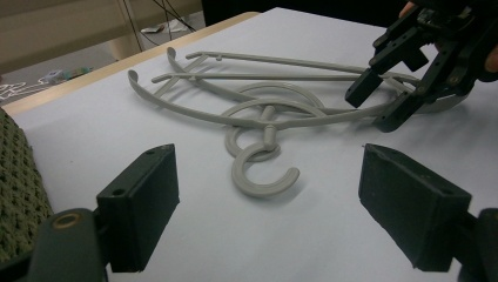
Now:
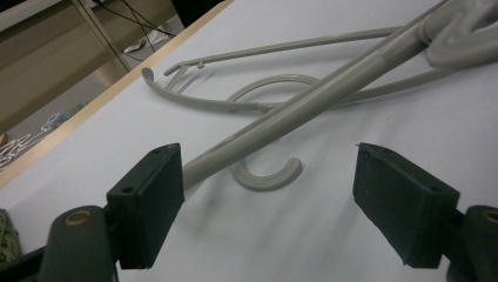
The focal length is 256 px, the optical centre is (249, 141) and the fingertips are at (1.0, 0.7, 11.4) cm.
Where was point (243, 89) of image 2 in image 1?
[250, 85]
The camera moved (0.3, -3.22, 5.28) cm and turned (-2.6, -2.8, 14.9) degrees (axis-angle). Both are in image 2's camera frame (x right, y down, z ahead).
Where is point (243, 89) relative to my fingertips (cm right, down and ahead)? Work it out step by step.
In image 1: (250, 85)
Lens distortion: small
With the camera's turn undone = (250, 85) rotated by (2.6, 2.8, -14.9) degrees = (246, 73)
Shift in y = 73 - 89 = -16 px
Pixels from centre = 73 - 141 = -68 px
Depth = (focal length · move down - pixels from centre · move ahead) / shift = (256 · (-3.22) - (-68) · 5.28) / (-16) = (-824.32 - (-359.04)) / (-16) = -465.28 / (-16) = 29.1 cm
Right of the camera = (x - centre x) · depth / focal length = (243 - 249) · 29.1 / 256 = -0.7 cm
Down from the camera = (y - centre y) · depth / focal length = (89 - 141) · 29.1 / 256 = -5.9 cm
From the fingertips = (right, down, depth) - fingertips = (-0.7, -5.9, 29.1) - (1.0, 0.7, 11.4) = (-1.7, -6.6, 17.7) cm
Is that point where the fingertips would close? no
